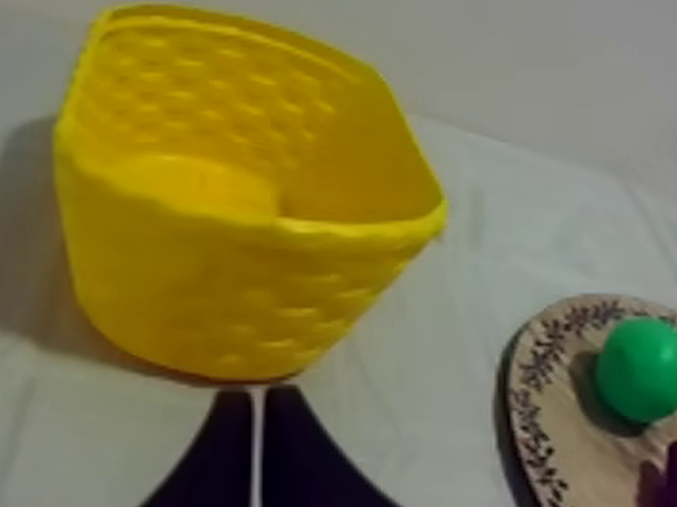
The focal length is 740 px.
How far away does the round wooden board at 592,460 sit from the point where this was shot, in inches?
15.4 in
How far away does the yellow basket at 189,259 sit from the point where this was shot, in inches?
12.1 in
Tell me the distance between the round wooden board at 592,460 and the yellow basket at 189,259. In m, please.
0.273 m
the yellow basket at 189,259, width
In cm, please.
16.6 cm
